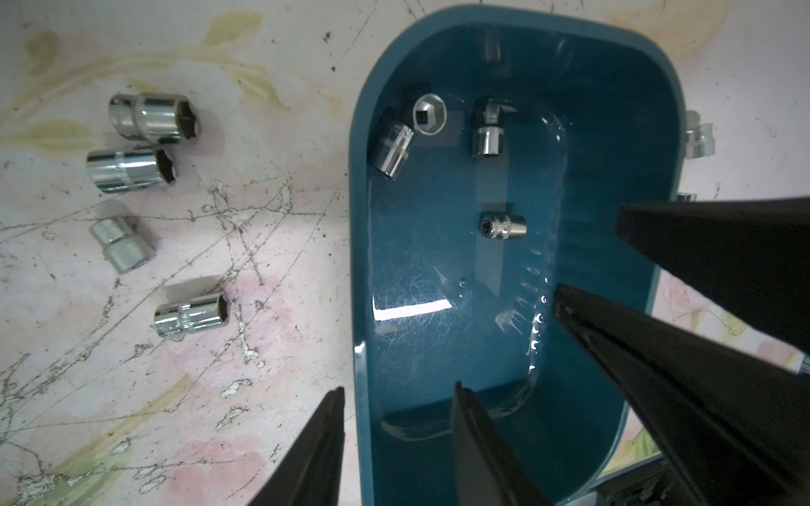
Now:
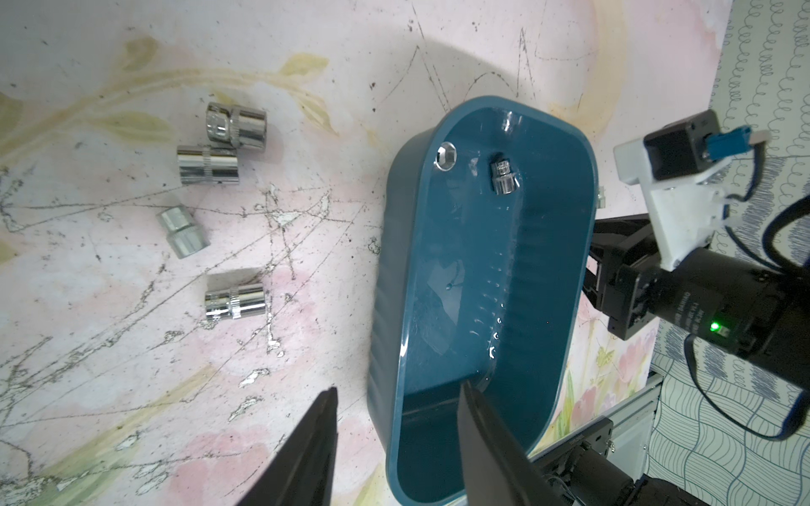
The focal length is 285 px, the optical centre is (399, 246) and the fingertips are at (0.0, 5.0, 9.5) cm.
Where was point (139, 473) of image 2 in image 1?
[137, 475]
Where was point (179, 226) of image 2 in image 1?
[113, 238]
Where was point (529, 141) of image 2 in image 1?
[566, 68]
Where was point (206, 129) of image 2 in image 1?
[114, 127]
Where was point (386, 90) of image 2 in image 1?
[347, 39]
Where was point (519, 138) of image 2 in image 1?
[548, 67]
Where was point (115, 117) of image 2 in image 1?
[34, 128]
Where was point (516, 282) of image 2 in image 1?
[560, 270]
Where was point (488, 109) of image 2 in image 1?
[457, 25]
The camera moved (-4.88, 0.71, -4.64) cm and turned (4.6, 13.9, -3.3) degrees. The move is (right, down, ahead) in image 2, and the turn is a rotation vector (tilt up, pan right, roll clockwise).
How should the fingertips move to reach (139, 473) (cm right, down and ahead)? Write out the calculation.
Same point in image 1: (137, 475)
Lens distortion: small
Without the rotation = (137, 475) rotated by (-4.6, -13.9, 3.3) degrees = (-92, 586)
Shift in x = -92 - 139 = -231 px
Pixels from centre = -92 - 399 = -491 px
Depth = (focal length × move right - pixels from centre × move ahead) / shift = (285 × (-4.88) - (-491) × (-4.64)) / (-231) = (-1390.8 - 2278.24) / (-231) = -3669.04 / (-231) = 15.9 cm
Right of the camera ≈ -14.6 cm
Down from the camera ≈ 12.0 cm
Offset = (right, down, depth) - fingertips = (-14.6, 12.0, 15.9) - (0.0, 5.0, 9.5) = (-14.6, 7.0, 6.4) cm
Between the fingers? no
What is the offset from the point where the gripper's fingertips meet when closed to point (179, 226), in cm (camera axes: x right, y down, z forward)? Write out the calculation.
Same point in image 1: (113, 238)
Lens distortion: small
Without the rotation = (113, 238) rotated by (-4.6, -13.9, 3.3) degrees = (-74, 237)
Shift in x = -74 - 179 = -253 px
Pixels from centre = -74 - 399 = -473 px
Depth = (focal length × move right - pixels from centre × move ahead) / shift = (285 × (-4.88) - (-473) × (-4.64)) / (-253) = (-1390.8 - 2194.72) / (-253) = -3585.52 / (-253) = 14.2 cm
Right of the camera = (x - centre x) × depth / focal length = (179 - 399) × 14.2 / 285 = -11.0 cm
Down from the camera = (y - centre y) × depth / focal length = (226 - 246) × 14.2 / 285 = -1.0 cm
Offset = (right, down, depth) - fingertips = (-11.0, -1.0, 14.2) - (0.0, 5.0, 9.5) = (-11.0, -6.0, 4.7) cm
Between the fingers? no
